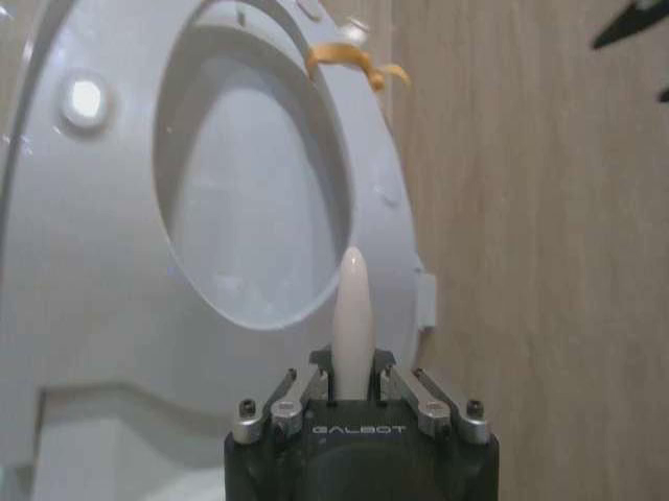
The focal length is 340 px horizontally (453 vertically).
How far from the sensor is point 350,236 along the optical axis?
37.0cm

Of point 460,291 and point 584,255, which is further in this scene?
point 460,291

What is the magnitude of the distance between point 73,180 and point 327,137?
0.27 meters

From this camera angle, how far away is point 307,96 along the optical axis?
1.453 feet

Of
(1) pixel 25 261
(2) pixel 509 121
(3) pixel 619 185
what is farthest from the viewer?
(2) pixel 509 121

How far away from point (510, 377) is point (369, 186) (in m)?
0.43

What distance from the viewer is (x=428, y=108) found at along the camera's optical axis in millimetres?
868

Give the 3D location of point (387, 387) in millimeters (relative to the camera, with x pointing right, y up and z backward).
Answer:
(25, -47, -162)

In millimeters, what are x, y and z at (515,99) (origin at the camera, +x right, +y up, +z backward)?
(354, 229, -657)

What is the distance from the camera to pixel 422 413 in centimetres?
12.1

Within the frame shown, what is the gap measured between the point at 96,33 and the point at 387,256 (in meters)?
0.29

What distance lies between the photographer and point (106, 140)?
256 mm

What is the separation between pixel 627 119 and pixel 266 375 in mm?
579

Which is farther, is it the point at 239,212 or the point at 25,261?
the point at 239,212

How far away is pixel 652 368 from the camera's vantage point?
0.45 m

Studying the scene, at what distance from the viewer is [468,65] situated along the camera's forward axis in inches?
30.24

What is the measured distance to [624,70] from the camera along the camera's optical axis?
505 millimetres
